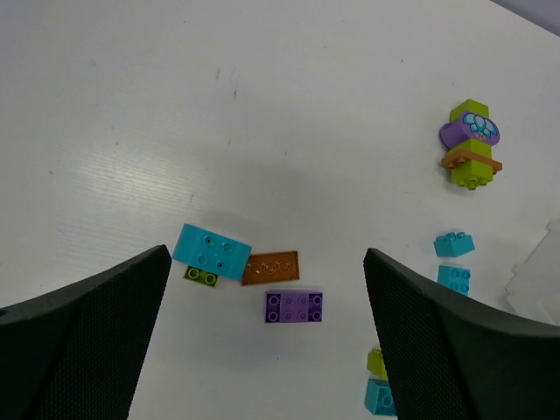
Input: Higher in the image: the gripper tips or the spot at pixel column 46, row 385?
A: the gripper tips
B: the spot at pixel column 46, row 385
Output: A
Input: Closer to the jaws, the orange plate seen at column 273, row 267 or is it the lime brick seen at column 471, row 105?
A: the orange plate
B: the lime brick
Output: A
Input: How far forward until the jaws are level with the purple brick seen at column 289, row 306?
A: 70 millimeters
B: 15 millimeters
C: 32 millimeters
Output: A
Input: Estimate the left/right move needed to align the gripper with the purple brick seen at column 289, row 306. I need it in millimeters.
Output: 16 millimeters right
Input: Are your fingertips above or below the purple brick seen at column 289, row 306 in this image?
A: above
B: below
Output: A
